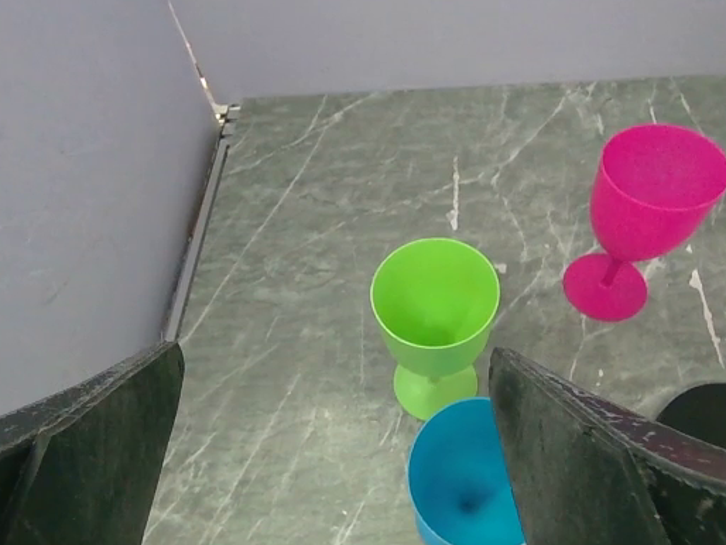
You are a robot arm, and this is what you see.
camera to the surface at x=396, y=417 distance pls
Answer in centimeters. Format: JSON Answer: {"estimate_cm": 48.8}
camera to the surface at x=694, y=115 distance pls
Answer in centimeters. Format: JSON Answer: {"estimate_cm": 63.9}
camera to the surface at x=692, y=414 distance pls
Answer in centimeters. Format: JSON Answer: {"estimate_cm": 44.6}
camera to the surface at x=403, y=540 distance pls
Answer in centimeters. Format: JSON Answer: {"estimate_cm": 43.4}
camera to the surface at x=28, y=136 distance pls
Answer in centimeters. Format: JSON Answer: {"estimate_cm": 39.8}
camera to the surface at x=216, y=285 distance pls
Answer in centimeters. Format: JSON Answer: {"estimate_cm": 58.4}
The surface at x=45, y=206 closer than 20 cm to the lens? Format: JSON Answer: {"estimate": false}
